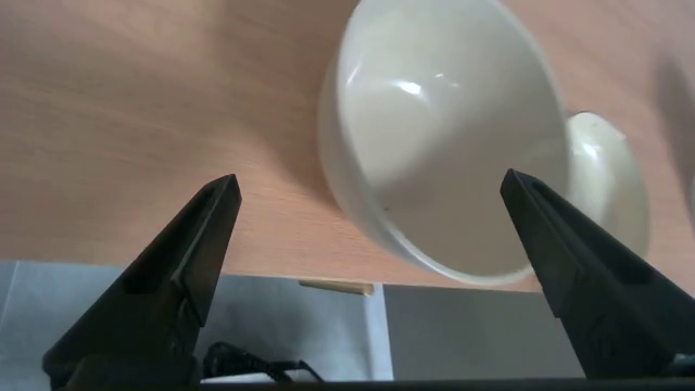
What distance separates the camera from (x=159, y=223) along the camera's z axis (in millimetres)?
149

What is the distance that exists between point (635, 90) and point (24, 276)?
1060 mm

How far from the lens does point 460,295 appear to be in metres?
0.77

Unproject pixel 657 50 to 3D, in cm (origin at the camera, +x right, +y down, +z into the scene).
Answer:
(37.5, -17.7, 41.7)

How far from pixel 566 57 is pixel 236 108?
0.31 metres

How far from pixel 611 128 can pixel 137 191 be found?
1.217 ft

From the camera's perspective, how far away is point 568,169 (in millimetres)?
179

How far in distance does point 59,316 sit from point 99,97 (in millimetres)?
820

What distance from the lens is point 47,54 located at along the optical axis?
0.14m

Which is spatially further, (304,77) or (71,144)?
(304,77)

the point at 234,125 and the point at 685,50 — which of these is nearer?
the point at 234,125

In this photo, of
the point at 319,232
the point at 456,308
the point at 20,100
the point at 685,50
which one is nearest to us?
the point at 20,100

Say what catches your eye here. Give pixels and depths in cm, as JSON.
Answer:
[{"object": "bowl", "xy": [445, 162], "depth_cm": 21.0}]

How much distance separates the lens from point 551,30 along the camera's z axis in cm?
31.6

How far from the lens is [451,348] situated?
0.80 metres

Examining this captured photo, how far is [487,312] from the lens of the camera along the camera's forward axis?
718 mm

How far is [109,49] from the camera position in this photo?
0.14m

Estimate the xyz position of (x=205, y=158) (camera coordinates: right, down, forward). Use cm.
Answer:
(-6.3, -1.8, 16.0)
